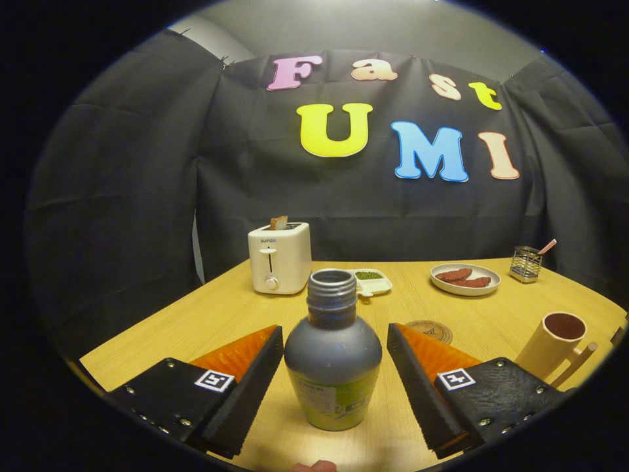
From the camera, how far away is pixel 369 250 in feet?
2.53

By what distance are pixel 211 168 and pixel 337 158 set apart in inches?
20.76

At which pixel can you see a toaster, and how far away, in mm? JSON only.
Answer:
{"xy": [279, 257], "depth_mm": 438}

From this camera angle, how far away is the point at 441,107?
2.146 feet

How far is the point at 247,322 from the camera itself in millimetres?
350

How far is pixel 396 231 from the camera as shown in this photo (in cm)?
74.9

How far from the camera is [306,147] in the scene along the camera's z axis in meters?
0.76

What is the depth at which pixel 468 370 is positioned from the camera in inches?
2.35

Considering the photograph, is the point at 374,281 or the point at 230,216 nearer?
the point at 374,281

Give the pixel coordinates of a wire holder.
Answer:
[525, 263]

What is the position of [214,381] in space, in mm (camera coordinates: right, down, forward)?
(-47, 72, 65)

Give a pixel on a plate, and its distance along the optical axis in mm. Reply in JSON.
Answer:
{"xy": [466, 278], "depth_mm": 446}

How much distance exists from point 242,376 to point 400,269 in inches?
22.69

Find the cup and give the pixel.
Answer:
[555,343]

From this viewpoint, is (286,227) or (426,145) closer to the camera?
(286,227)

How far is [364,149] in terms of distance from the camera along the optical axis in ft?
2.39

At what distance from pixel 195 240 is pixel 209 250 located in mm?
86

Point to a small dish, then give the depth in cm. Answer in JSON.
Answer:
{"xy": [372, 280], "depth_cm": 49.9}

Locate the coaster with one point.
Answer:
[430, 330]

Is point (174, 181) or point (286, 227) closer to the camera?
point (286, 227)

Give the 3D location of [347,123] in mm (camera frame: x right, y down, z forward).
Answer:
(116, -508, 730)

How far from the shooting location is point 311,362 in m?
0.10

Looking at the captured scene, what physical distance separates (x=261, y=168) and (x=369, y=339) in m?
0.81
